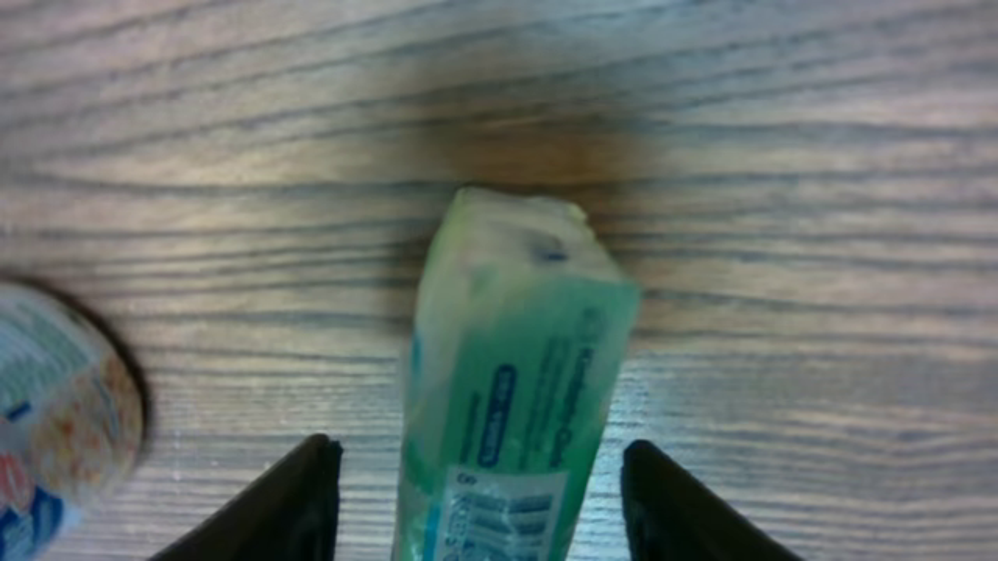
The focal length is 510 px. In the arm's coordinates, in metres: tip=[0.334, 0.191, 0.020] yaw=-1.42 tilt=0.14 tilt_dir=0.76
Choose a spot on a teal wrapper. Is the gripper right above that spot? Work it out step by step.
Teal wrapper: at (527, 295)
Spot straight below the gripper: (503, 389)
Error right in the picture: about 0.005 m
Error up in the picture: about 0.041 m
Picture right, in the arm's axes = (cos(yaw), sin(yaw)) = (cos(-1.42), sin(-1.42)) = (0.150, -0.989)
Picture up, in the arm's axes = (-sin(yaw), cos(yaw)) = (0.989, 0.150)
Move = error right * picture right + error up * picture up = 0.005 * (0.150, -0.989) + 0.041 * (0.989, 0.150) = (0.041, 0.001) m
Goal = tip + move = (0.334, 0.191) + (0.041, 0.001) = (0.375, 0.192) m
Distance to move = sqrt(0.041^2 + 0.001^2) = 0.041 m
Lined up (within 0.02 m)? 0.041 >= 0.02, so no
